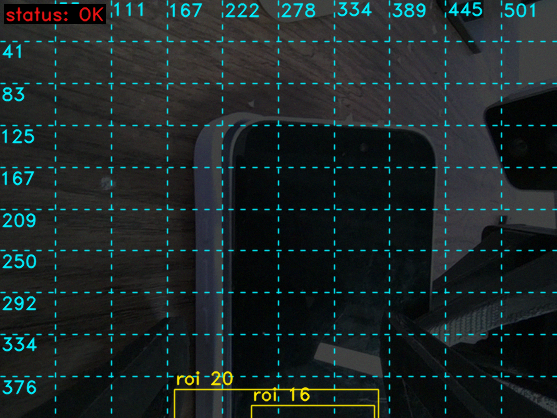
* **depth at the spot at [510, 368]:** 13.2cm
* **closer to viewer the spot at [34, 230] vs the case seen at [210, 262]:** the spot at [34, 230]
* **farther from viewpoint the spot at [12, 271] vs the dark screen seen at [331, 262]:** the dark screen seen at [331, 262]
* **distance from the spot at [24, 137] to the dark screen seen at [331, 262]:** 8.5cm
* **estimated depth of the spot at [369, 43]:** 19.3cm
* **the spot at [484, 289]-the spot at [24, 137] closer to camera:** the spot at [24, 137]
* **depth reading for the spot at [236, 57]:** 11.9cm
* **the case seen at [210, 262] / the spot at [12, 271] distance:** 4.5cm
